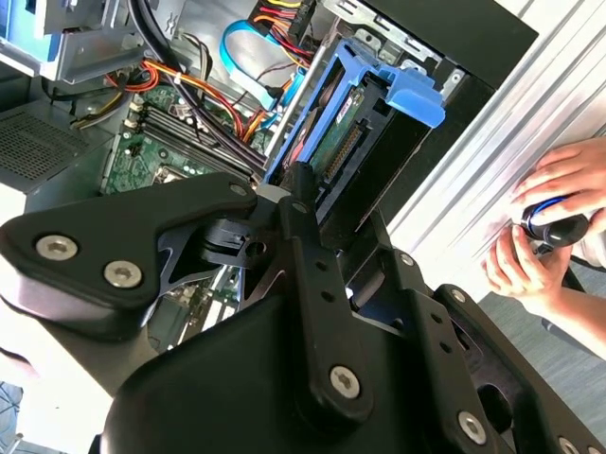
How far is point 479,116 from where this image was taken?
15.62 inches

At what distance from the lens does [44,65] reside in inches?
9.63

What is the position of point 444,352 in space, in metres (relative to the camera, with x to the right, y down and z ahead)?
(0.032, 0.029, 0.084)

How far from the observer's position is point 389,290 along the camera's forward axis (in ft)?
0.373

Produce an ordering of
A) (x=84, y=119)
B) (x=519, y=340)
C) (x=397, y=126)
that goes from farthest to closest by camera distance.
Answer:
(x=519, y=340), (x=84, y=119), (x=397, y=126)

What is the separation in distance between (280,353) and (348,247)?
0.243 ft

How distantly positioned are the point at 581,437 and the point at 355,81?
0.121m

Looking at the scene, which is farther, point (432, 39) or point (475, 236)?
point (475, 236)

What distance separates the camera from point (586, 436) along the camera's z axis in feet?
0.272

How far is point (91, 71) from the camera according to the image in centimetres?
28.1

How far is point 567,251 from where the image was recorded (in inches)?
18.09

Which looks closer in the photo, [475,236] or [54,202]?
[54,202]

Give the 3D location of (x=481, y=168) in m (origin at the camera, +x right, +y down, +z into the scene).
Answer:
(0.208, -0.065, 0.434)

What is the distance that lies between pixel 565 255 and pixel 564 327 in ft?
0.475

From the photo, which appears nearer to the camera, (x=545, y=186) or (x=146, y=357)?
(x=146, y=357)

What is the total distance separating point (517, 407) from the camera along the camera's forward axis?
0.090 meters

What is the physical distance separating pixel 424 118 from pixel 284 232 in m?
0.057

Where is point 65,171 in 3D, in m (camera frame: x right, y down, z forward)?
(-0.224, -0.050, 0.351)

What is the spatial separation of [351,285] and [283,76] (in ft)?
1.027

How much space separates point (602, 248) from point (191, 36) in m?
0.697

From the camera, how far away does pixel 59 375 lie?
2.57 inches

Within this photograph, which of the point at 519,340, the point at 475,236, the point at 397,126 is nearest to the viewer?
the point at 397,126

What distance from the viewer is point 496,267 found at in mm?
468
